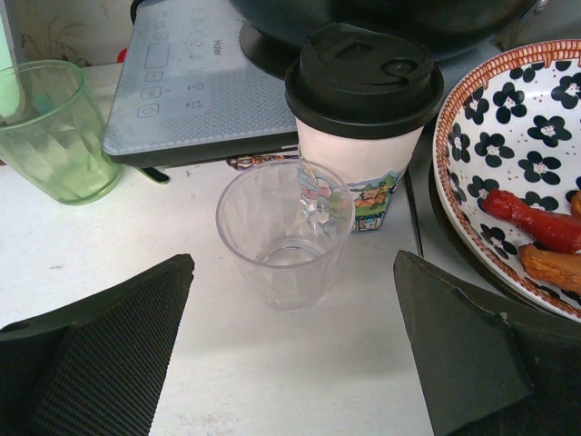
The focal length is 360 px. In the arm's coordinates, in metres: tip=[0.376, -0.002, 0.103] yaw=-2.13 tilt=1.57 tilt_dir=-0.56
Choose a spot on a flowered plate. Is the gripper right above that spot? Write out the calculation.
Flowered plate: at (507, 135)
Where the gripper would land: (294, 344)
Offset right in the picture ≈ 0.157 m
Offset up in the picture ≈ 0.129 m
Picture right, in the arm's axes = (cos(yaw), sin(yaw)) = (cos(-2.13), sin(-2.13)) = (-0.531, -0.848)
Picture up, in the arm's axes = (-sin(yaw), cos(yaw)) = (0.848, -0.531)
Move = offset right × picture right + offset up × picture up = 0.157 × (-0.531, -0.848) + 0.129 × (0.848, -0.531) = (0.026, -0.202) m
Goal = tip + move = (0.376, -0.002) + (0.026, -0.202) = (0.402, -0.204) m
Length of the move = √(0.026² + (-0.202)²) = 0.204 m
Lined up (within 0.02 m)? 0.204 ≥ 0.02, so no
